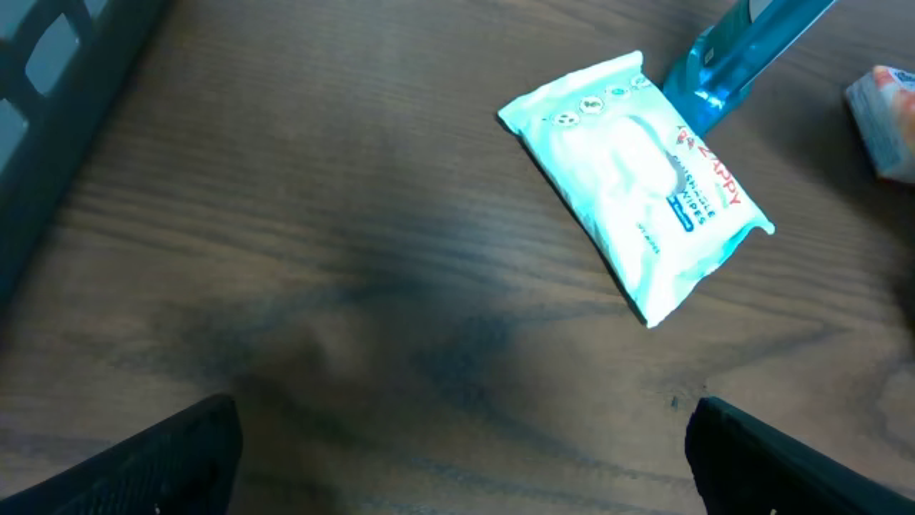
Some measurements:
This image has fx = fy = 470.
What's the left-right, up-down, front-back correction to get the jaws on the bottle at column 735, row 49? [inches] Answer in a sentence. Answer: Relative to the jaws and in their own frame, the bottle at column 735, row 49 is 5.4 inches right, 2.6 inches up and 7.1 inches forward.
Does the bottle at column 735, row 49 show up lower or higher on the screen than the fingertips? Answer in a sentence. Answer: The bottle at column 735, row 49 is higher in the frame.
